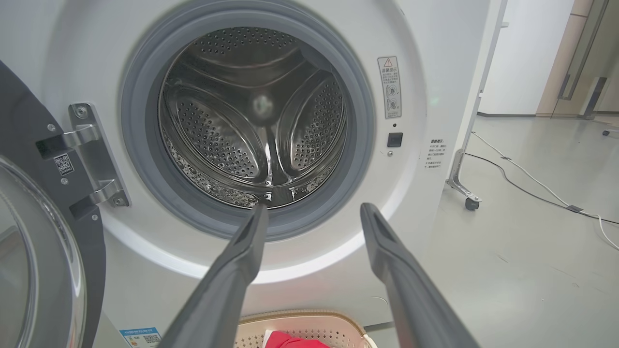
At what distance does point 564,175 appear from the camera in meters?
1.340

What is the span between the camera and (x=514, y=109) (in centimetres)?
283.1

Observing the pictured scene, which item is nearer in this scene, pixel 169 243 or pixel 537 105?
pixel 169 243

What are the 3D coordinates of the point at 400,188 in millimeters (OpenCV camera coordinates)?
(141, 4, 366)

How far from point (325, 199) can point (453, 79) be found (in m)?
0.241

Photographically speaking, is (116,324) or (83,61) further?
(116,324)

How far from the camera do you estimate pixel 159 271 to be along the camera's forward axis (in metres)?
0.362

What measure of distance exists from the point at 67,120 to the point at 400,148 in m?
0.421

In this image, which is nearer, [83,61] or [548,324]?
[83,61]

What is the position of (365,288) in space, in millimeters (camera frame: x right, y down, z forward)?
(112, 206, 472)

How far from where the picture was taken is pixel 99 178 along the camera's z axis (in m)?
0.291

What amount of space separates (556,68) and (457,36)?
3886mm

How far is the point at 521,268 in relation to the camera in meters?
0.714

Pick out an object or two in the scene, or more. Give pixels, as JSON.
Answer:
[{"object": "drum", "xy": [256, 121]}]

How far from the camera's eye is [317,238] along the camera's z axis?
39.3cm

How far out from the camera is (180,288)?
0.380m

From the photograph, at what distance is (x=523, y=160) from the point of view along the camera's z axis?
154.6 cm

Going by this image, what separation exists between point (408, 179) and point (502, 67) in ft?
10.883
